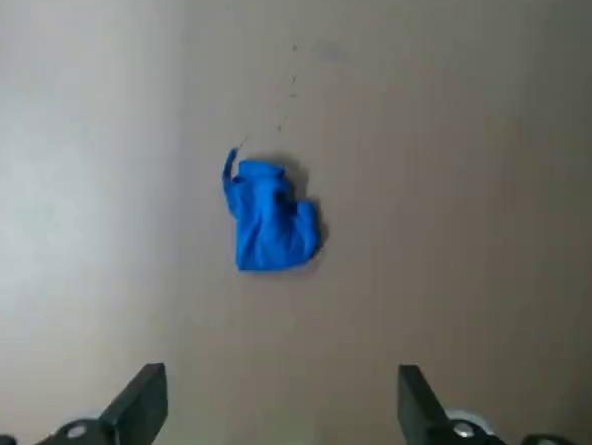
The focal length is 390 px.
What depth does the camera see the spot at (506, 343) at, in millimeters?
approx. 596 mm
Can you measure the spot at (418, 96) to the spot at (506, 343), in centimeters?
approx. 40.2 cm
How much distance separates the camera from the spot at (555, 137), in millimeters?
approx. 530 mm
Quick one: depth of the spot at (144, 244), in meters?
approx. 0.523 m
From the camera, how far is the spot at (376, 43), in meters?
approx. 0.488 m
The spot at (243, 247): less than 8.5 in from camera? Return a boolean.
false
